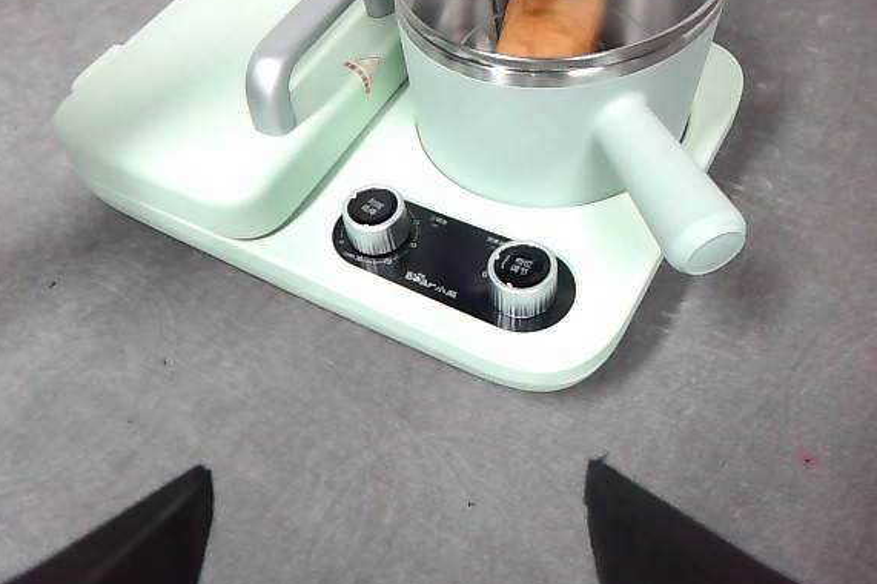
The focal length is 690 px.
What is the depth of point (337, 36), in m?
0.40
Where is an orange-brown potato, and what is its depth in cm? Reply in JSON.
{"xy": [556, 13], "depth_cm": 32.2}
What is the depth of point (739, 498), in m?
0.33
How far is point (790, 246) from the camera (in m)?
0.40
